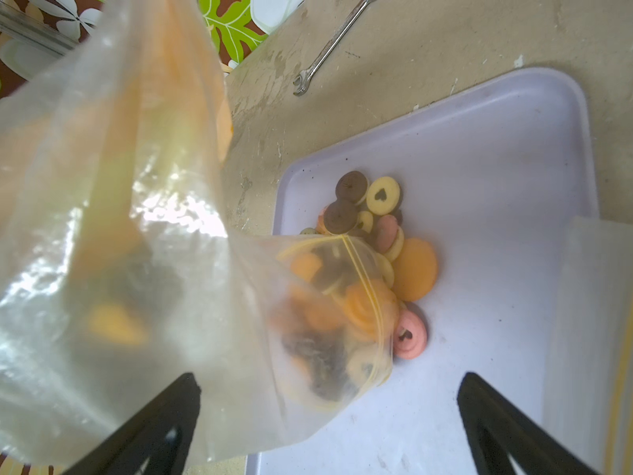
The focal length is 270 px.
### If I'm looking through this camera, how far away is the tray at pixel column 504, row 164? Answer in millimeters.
165 mm

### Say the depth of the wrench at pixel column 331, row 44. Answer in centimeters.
31.8 cm

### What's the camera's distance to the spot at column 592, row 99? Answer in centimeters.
14.1 cm

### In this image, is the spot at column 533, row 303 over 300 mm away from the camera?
no

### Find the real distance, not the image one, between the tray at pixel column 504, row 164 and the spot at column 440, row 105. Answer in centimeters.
6.2 cm

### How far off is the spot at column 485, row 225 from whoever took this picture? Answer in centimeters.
16.6 cm

